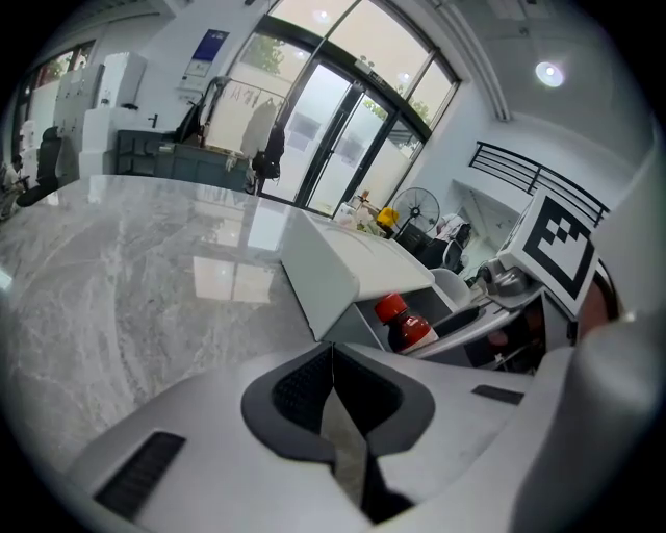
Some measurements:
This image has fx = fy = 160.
What's the camera depth reading for the spot at pixel (x=295, y=153)? Report lengths in cm.
Somewhere near 205.3 centimeters.

Depth estimate for the spot at pixel (x=283, y=221), please. Report lengths in cm.
That's 35.0 centimeters.

Less than 100 centimeters between the lens and the spot at pixel (x=253, y=156)? (Y/N)
N.

In this picture, how far from the camera is the box at (x=324, y=277)? Report lengths in cm.
The box at (x=324, y=277) sits about 14.8 centimeters away.

what is distance of the spot at pixel (x=221, y=285) to the camera
Report lengths in cm.
14.7 centimeters from the camera.

the spot at pixel (x=262, y=254) vs the spot at pixel (x=202, y=329), which is further away
The spot at pixel (x=262, y=254) sits farther back.

